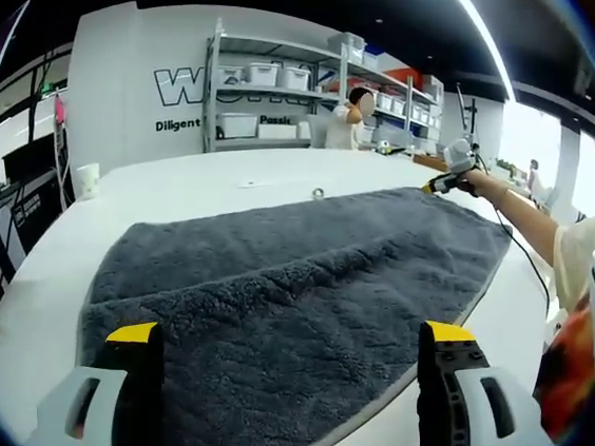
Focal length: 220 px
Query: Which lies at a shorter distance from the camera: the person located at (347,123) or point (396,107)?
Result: person located at (347,123)
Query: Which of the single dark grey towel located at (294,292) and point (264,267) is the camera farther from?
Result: point (264,267)
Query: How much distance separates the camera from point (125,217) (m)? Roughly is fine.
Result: 0.3
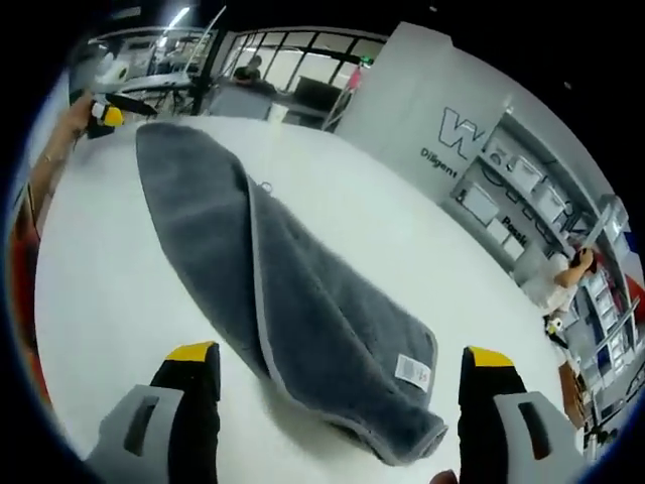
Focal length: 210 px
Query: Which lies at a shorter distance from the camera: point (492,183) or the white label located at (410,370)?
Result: white label located at (410,370)
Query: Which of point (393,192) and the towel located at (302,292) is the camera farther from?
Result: point (393,192)
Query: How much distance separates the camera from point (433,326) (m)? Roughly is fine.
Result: 0.3
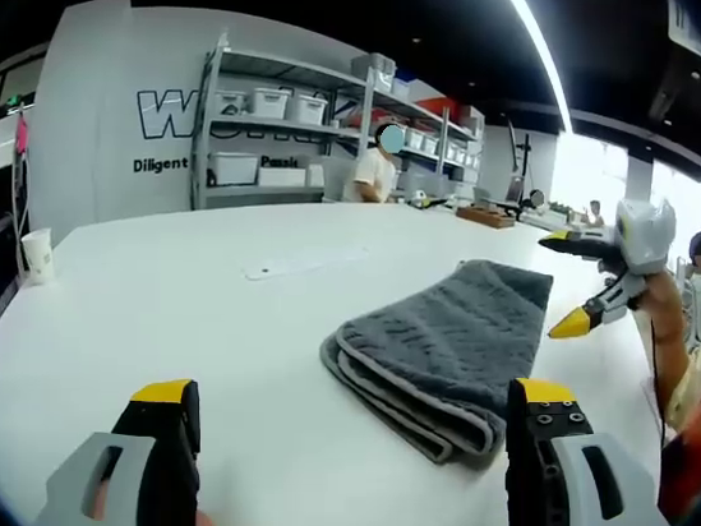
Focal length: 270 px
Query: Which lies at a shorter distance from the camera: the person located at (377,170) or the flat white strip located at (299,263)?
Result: flat white strip
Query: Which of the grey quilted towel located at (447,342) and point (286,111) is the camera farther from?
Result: point (286,111)
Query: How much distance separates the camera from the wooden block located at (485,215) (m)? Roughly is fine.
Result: 1.2
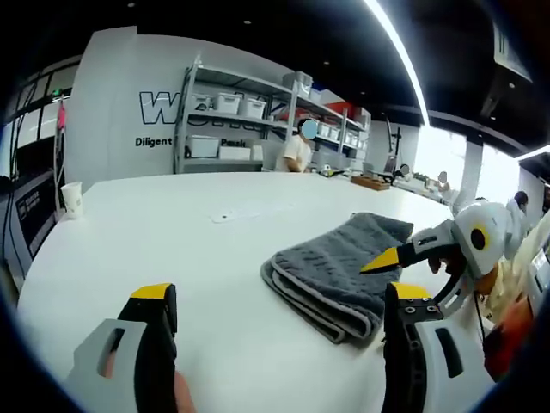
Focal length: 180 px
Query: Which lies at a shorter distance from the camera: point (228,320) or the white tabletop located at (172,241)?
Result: point (228,320)
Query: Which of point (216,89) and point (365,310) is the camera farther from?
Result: point (216,89)
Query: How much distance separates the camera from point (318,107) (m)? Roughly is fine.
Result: 3.0
